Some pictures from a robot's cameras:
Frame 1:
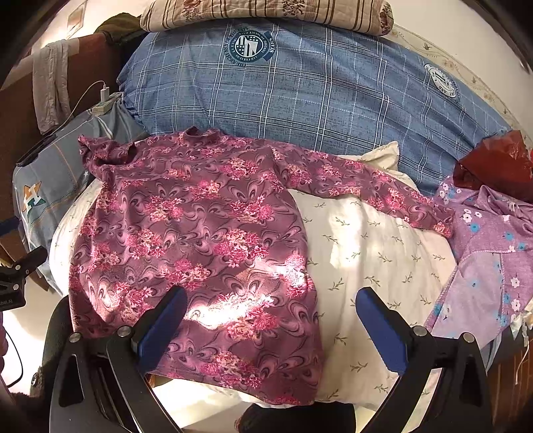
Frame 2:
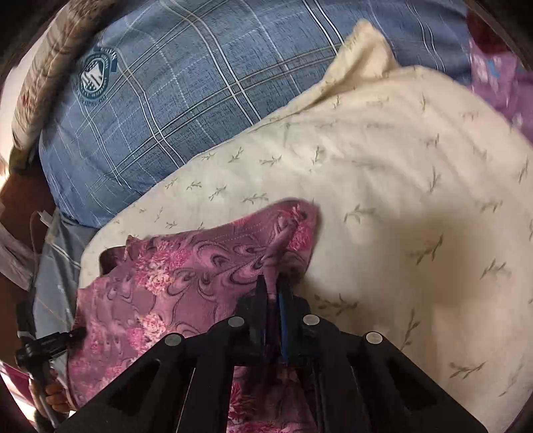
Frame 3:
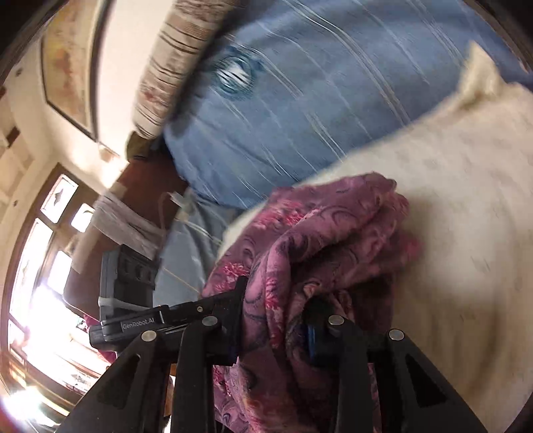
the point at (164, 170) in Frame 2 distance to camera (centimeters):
33
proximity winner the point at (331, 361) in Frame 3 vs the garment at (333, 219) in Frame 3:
point at (331, 361) in Frame 3
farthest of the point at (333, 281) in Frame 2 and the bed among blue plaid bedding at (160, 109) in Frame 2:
bed among blue plaid bedding at (160, 109) in Frame 2
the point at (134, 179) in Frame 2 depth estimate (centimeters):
34
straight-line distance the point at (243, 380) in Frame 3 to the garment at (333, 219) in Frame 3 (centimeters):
9
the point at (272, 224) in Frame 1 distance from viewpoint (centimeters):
28
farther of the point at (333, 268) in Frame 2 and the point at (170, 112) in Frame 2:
point at (170, 112) in Frame 2
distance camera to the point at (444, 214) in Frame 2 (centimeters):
9
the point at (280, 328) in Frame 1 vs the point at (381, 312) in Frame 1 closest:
point at (381, 312) in Frame 1
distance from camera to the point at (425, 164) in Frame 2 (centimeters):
11
